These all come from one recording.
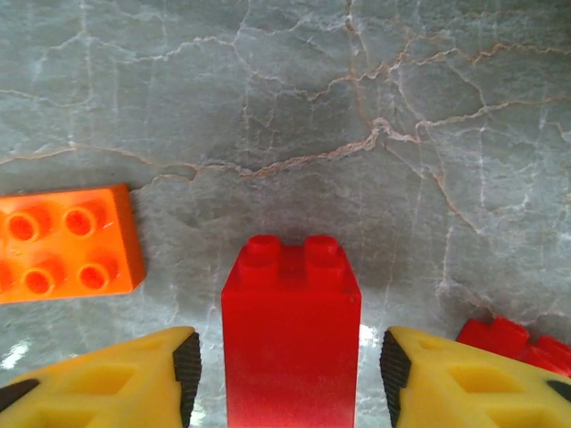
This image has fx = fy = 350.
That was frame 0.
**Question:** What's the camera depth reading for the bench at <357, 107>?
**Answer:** The bench at <357, 107> has a depth from the camera of 9.7 cm.

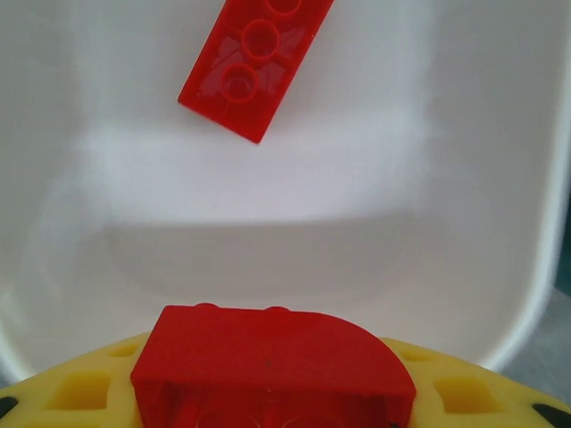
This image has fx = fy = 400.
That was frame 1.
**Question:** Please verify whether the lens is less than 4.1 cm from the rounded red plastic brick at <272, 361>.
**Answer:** nope

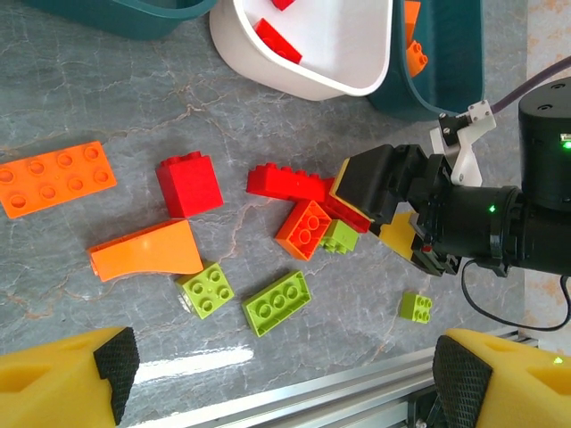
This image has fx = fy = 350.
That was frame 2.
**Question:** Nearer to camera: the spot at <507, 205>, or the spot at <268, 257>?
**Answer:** Comparing the spot at <507, 205> and the spot at <268, 257>, the smaller distance from the camera belongs to the spot at <507, 205>.

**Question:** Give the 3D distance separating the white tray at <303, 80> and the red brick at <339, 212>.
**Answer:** A string stretched from the white tray at <303, 80> to the red brick at <339, 212> would measure 12.9 cm.

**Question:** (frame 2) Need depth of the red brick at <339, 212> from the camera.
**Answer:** The red brick at <339, 212> sits 34.4 cm from the camera.

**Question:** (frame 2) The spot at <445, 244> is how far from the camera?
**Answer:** The spot at <445, 244> is at a depth of 26.8 cm.

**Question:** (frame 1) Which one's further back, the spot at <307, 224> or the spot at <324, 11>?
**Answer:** Of the spot at <307, 224> and the spot at <324, 11>, the one with the larger depth is the spot at <307, 224>.

